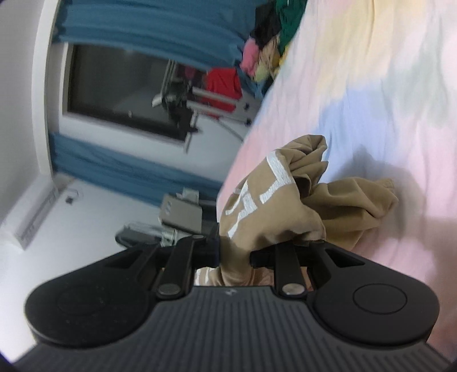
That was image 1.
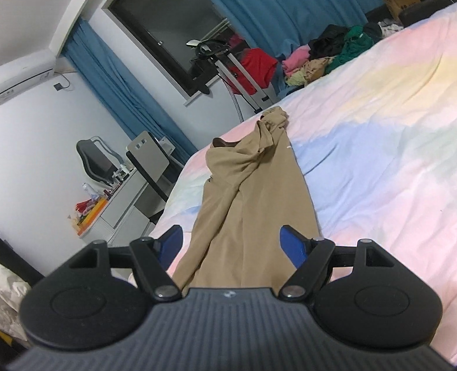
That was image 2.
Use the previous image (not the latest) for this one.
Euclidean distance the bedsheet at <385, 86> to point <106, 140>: 2.29 m
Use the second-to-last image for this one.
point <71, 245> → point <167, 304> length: 2.05 m
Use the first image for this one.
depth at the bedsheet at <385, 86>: 0.23 m
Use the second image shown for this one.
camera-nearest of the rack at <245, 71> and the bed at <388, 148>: the bed
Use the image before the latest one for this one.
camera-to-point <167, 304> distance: 0.05 m
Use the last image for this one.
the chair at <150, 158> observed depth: 1.57 m
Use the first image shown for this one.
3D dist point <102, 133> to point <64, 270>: 1.38 m
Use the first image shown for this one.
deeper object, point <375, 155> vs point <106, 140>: point <106, 140>
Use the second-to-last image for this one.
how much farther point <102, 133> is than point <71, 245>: 0.44 m
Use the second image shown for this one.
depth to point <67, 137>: 1.48 m
